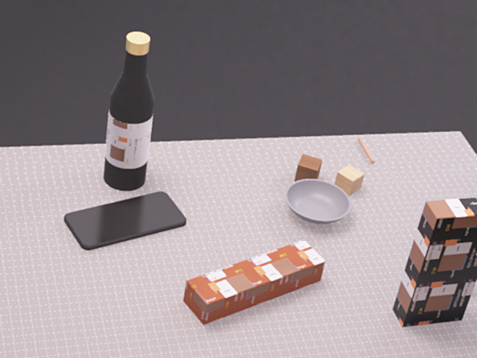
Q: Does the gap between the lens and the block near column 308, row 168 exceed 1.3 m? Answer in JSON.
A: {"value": true}
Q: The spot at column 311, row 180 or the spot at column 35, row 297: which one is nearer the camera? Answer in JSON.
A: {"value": "spot at column 35, row 297"}
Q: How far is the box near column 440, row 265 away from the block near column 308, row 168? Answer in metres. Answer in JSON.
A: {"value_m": 0.32}
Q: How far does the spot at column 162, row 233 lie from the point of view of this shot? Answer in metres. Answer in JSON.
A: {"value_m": 1.50}
